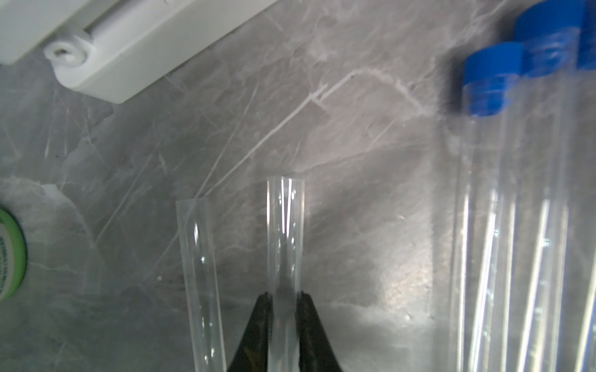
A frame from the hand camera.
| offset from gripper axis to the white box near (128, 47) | left: 2.8 inches and up: 3.9 inches |
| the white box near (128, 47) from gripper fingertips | 5.1 inches |
